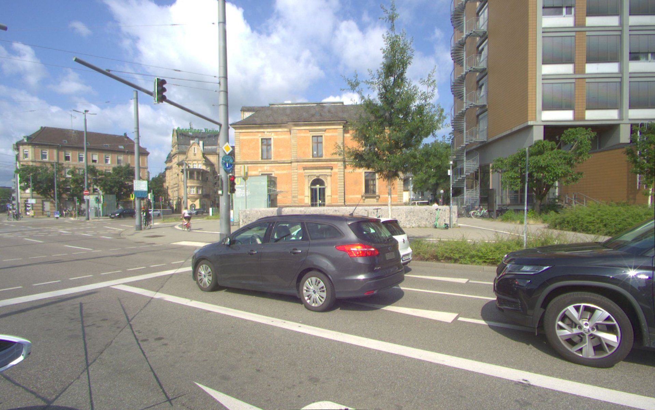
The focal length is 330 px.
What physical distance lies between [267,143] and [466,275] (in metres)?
35.1

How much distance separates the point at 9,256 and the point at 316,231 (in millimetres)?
12383

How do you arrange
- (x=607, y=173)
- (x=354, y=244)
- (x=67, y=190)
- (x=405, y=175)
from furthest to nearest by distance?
(x=67, y=190), (x=607, y=173), (x=405, y=175), (x=354, y=244)

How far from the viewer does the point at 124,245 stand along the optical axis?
16.1 meters

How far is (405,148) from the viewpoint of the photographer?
11407 millimetres

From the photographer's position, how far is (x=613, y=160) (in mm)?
23911

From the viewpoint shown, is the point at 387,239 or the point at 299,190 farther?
the point at 299,190

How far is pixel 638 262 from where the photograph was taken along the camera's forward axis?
3.02m

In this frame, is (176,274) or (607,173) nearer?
(176,274)

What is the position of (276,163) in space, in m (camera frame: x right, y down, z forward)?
(-6.11, -5.52, 39.94)

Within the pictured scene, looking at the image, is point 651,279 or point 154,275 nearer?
point 651,279

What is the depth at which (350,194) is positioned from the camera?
3970 cm

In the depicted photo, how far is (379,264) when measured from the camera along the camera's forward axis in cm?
516

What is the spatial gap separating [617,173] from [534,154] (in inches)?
209

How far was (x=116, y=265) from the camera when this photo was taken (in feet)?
32.1

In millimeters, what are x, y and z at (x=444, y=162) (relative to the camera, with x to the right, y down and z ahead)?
(3397, -1357, 9801)

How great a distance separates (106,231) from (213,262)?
22865 millimetres

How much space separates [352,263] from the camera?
4902mm

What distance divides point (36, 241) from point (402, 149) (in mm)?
19012

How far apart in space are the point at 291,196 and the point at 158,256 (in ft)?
92.5

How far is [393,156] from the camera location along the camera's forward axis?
1048 cm

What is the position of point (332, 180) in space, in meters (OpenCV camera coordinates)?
(0.51, -3.44, 38.98)

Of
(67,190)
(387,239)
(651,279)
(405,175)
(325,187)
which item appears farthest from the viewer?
(67,190)
